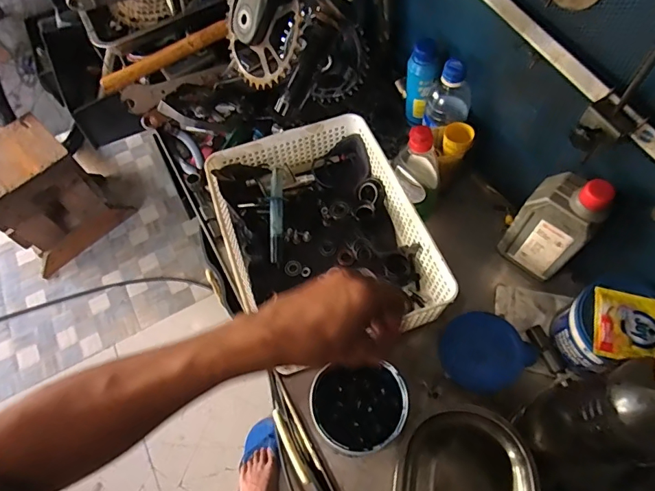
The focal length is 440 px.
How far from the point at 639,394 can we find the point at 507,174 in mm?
376

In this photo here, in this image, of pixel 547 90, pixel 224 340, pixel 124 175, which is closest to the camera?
pixel 224 340

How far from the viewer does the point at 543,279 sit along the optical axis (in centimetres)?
59.7

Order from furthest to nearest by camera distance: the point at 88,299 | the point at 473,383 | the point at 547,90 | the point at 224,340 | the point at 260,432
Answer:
1. the point at 88,299
2. the point at 260,432
3. the point at 473,383
4. the point at 547,90
5. the point at 224,340

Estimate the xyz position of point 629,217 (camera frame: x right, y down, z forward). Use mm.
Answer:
(344, -32, 507)

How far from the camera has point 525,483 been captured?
49.0cm

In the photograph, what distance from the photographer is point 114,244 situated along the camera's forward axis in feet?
5.390

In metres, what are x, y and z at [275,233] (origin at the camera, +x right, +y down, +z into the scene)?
(-0.074, -0.017, 0.634)

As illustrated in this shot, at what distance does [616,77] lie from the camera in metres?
0.422

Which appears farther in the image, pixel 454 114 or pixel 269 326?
pixel 454 114

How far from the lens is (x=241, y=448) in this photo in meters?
1.289

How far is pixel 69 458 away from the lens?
12.91 inches

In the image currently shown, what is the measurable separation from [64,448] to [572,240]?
0.535 m

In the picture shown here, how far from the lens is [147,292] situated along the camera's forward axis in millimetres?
1557

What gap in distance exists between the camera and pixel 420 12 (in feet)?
2.121

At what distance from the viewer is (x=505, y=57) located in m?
0.545

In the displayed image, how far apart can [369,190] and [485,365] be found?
290 mm

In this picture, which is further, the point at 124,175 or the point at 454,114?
the point at 124,175

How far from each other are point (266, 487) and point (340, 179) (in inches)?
36.56

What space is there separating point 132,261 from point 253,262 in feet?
3.813

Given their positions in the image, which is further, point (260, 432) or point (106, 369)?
point (260, 432)

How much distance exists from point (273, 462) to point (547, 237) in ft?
3.351

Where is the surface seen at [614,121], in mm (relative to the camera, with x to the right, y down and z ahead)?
(266, -115, 413)
